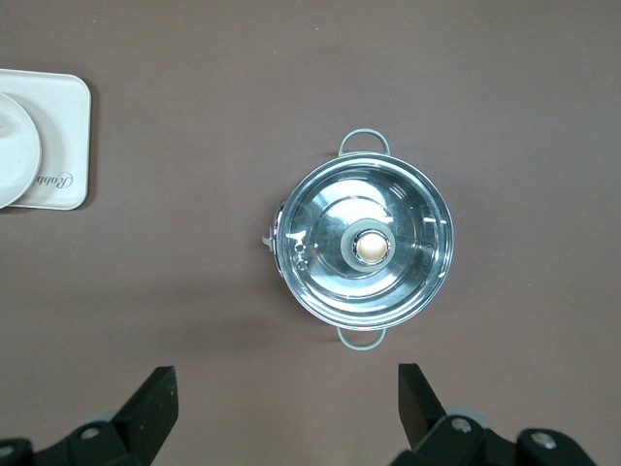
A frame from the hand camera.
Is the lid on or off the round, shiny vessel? It's on
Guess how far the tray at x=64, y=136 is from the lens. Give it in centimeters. 61.9
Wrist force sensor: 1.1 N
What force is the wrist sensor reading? 1.1 N
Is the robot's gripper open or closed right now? It's open
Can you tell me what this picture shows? A robot's two black gripper fingers are seen from above a plain brownish-grey surface, with a round, shiny lidded vessel near the middle and part of a white rounded-corner object at the left edge.
